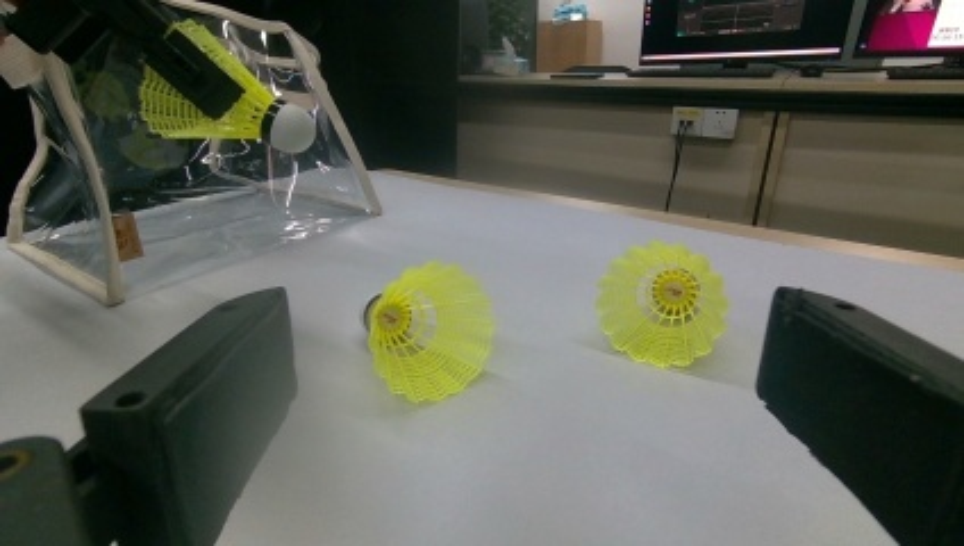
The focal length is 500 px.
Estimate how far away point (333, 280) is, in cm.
36.1
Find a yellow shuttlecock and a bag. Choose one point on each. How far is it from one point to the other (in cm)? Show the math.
Yellow shuttlecock: pixel (660, 303), depth ≈ 26.0 cm
Bag: pixel (142, 210), depth ≈ 37.6 cm
Offset across the image ≈ 36.0 cm
Depth offset = 37.6 - 26.0 = 11.6 cm
Straight-line distance = √(offset across the image² + depth offset²) = √(36.0² + 11.6²) = 37.8 cm
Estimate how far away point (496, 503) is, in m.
0.178
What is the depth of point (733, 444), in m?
0.202
